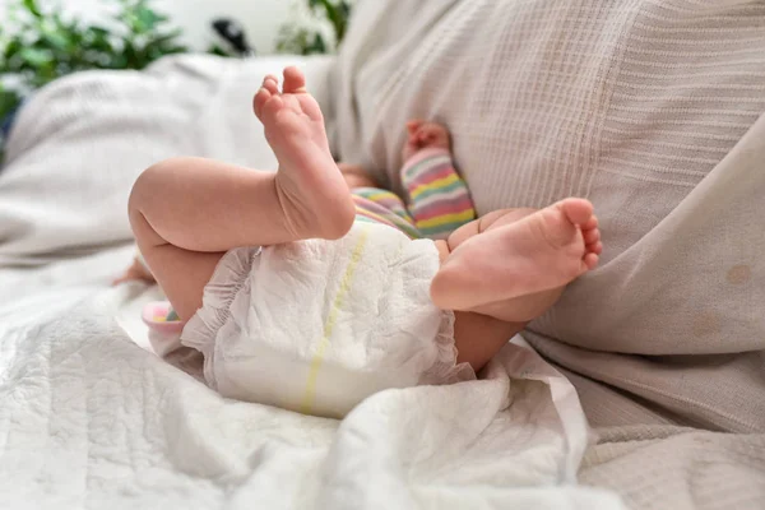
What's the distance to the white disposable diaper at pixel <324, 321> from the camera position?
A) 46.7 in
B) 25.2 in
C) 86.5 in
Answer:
B
